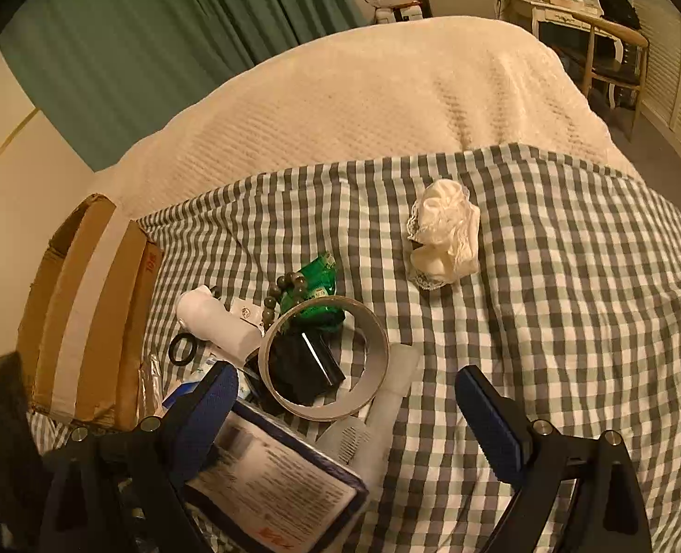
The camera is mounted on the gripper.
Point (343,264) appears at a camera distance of 237 mm.
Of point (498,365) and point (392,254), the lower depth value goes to point (498,365).
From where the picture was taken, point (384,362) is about 189 mm away.
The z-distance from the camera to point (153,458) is 52 mm.
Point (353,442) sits 168 mm from the camera.
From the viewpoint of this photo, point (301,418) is 192 mm away.
